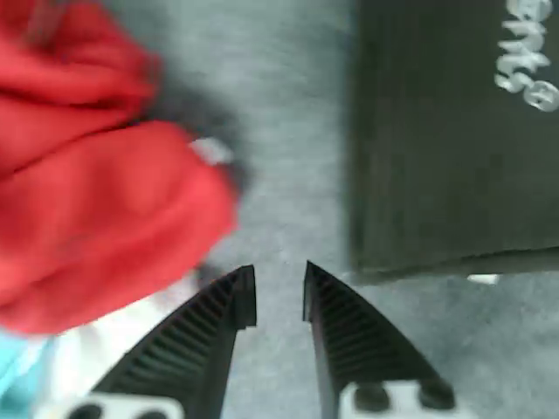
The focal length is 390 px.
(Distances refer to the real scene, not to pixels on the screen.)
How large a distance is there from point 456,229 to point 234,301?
0.149 metres

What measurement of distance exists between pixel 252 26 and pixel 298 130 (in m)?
0.054

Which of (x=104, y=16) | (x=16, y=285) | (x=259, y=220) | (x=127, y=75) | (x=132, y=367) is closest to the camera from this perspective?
(x=132, y=367)

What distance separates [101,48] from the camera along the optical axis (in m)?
0.156

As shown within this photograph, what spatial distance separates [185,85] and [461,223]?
0.532 feet

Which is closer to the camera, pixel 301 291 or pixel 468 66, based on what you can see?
pixel 468 66

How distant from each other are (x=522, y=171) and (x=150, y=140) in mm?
186

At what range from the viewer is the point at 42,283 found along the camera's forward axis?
0.145 meters

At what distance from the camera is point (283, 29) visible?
19.0 cm

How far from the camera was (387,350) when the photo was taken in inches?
3.57

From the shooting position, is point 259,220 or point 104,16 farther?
point 259,220

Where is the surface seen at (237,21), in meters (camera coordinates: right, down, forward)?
(-0.020, -0.090, 0.189)

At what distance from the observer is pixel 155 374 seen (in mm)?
85

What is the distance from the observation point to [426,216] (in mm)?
215

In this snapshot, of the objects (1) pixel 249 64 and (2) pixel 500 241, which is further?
(2) pixel 500 241

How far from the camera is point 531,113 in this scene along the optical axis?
0.199 meters

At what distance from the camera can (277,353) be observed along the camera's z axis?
0.788ft

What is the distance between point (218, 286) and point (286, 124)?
0.109 m

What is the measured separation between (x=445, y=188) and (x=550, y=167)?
0.054 meters

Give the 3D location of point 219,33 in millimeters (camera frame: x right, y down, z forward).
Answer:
(-28, -85, 190)

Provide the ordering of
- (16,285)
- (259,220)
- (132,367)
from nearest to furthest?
(132,367) < (16,285) < (259,220)

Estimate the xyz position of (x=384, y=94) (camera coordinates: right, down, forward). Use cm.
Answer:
(5.3, -5.7, 19.5)

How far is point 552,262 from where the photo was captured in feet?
0.711
